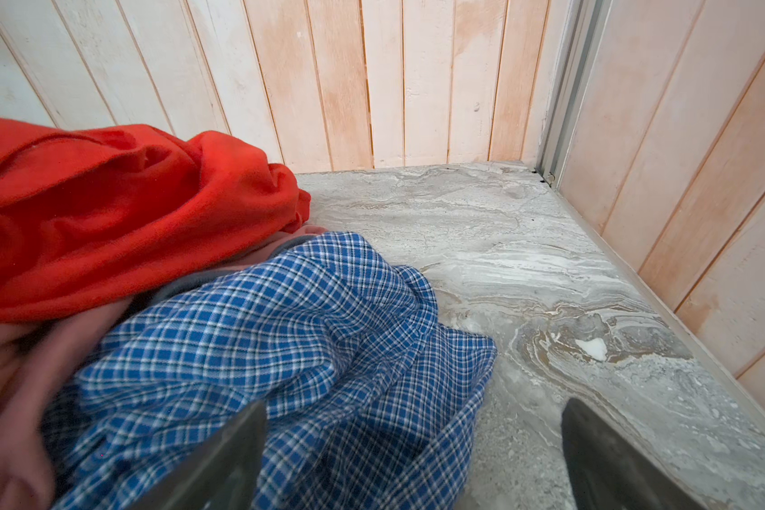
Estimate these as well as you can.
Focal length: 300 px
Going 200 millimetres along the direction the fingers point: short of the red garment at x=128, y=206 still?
No.

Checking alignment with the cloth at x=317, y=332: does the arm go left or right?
left

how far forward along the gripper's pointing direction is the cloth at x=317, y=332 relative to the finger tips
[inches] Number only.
2.2

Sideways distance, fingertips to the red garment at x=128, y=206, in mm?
left by 145

